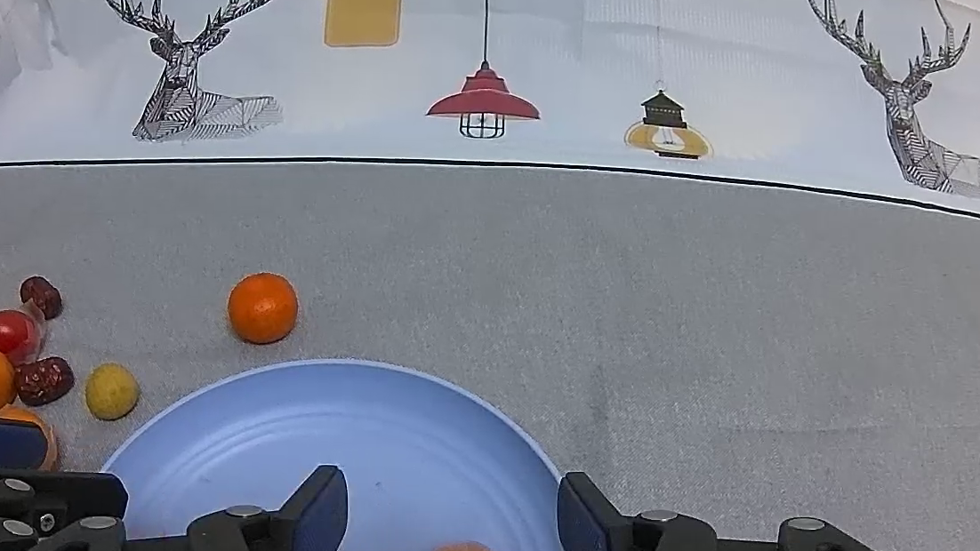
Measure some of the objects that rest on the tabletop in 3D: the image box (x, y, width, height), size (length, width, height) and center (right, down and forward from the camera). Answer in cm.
1. yellow-green round fruit: [84, 363, 56, 57], [2.4, 2.2, 1.7], [-18.0, 5.6, 28.0] cm

